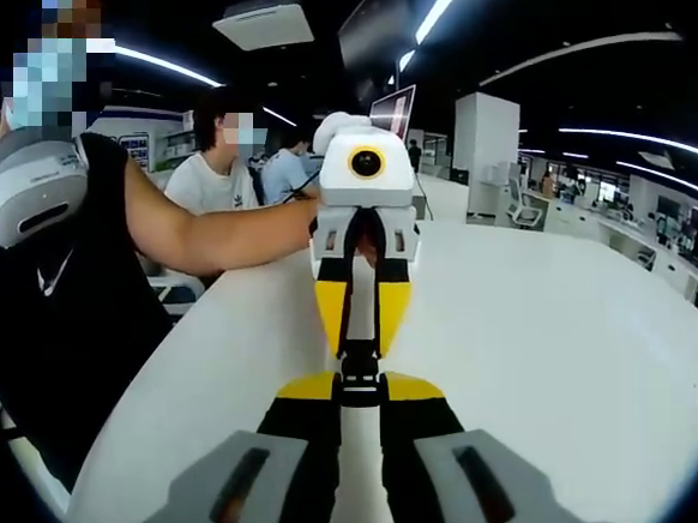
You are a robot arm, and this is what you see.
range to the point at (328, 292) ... 16.4 cm.
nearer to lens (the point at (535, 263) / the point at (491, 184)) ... The point at (535, 263).
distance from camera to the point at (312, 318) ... 24.8 cm.
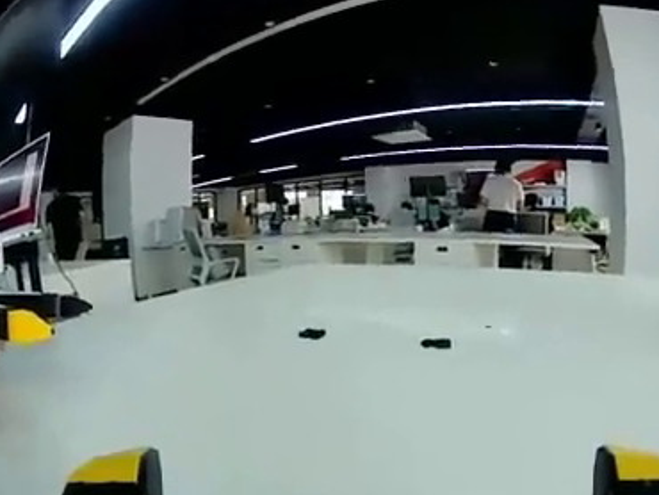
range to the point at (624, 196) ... 188.6 cm.
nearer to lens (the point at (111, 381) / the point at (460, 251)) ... The point at (111, 381).
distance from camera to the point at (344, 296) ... 68.2 cm.
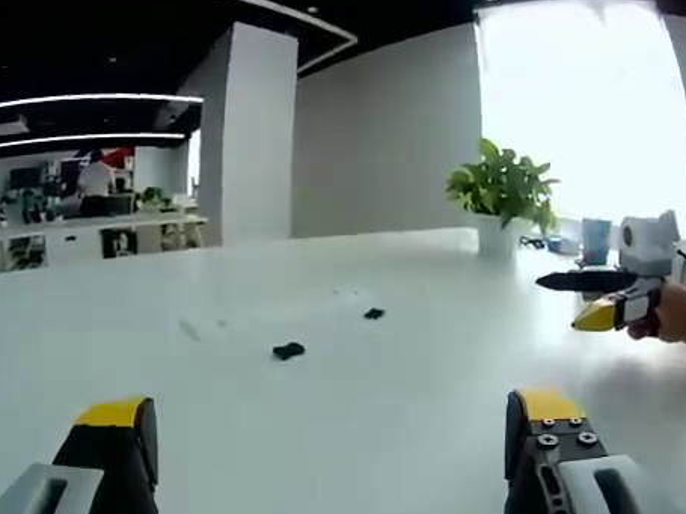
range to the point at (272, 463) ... 17.0 cm.
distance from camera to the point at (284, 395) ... 24.7 cm.
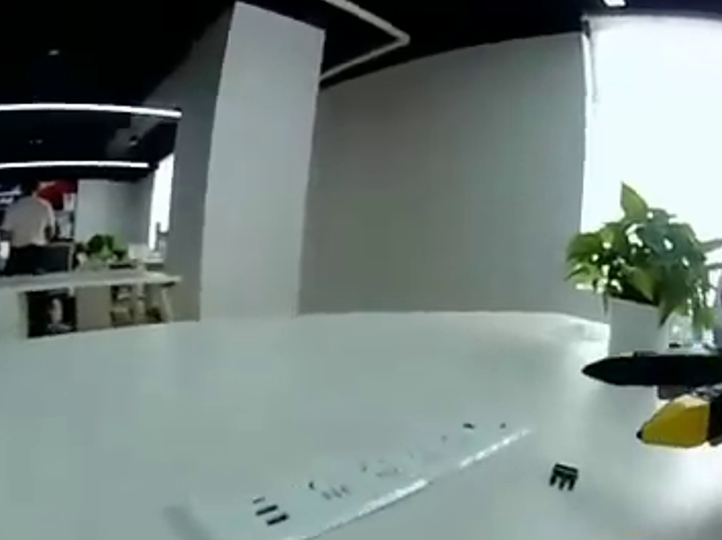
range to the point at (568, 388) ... 51.0 cm.
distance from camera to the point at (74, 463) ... 21.5 cm.
